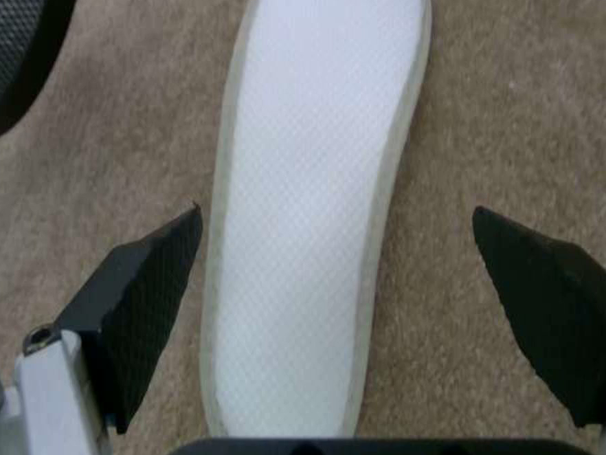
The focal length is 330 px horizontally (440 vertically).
I want to know how far the insole near (x=311, y=200) is from the camera. Give it in cm. No need to be exact. Reply in plain English.
It's roughly 16 cm from the lens.
I'm trying to figure out if point (x=57, y=168) or point (x=409, y=401) is closer to the camera. Which? Reply in plain English.
That's point (x=409, y=401).
Estimate the distance from the camera to point (x=262, y=360). Give it in cm. No need to be exact. Reply in plain English.
It's about 16 cm away.
In terms of distance to the camera, which is greater: point (x=379, y=5) or point (x=195, y=88)? Reply in plain English.
Point (x=195, y=88) is the more distant one.
